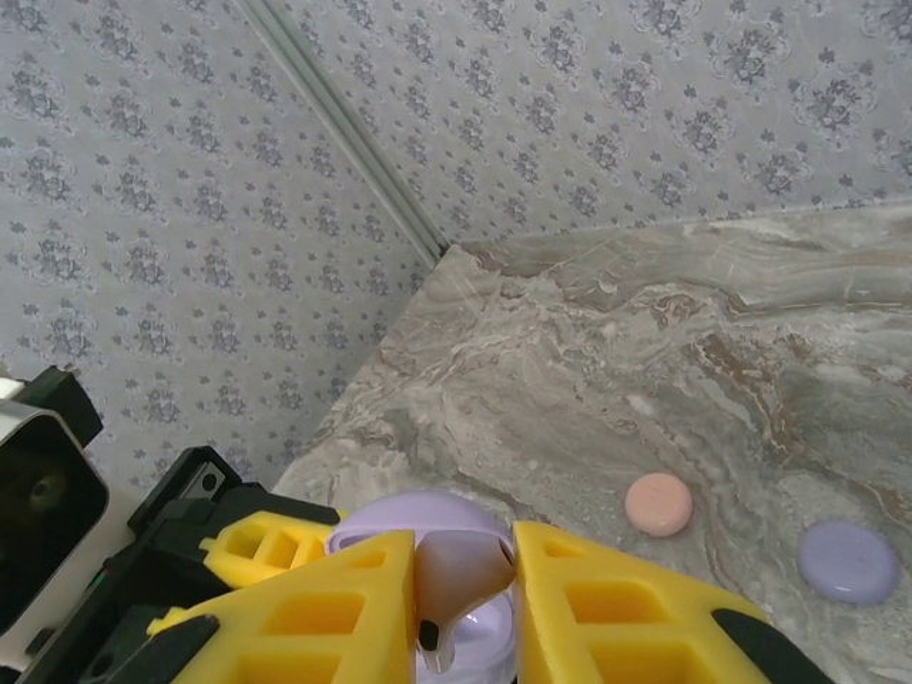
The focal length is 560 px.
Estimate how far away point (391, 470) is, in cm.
63.1
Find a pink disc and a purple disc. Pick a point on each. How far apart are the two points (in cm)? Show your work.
Pink disc: pixel (659, 503), depth ≈ 41.6 cm
Purple disc: pixel (848, 559), depth ≈ 33.0 cm
Offset in the image plane ≈ 8.3 cm
Depth offset = 41.6 − 33.0 = 8.6 cm
Total distance = √(offset in the image plane² + depth offset²) = √(8.3² + 8.6²) = 12.0 cm
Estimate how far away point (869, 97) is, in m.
0.474
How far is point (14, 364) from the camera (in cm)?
58.7
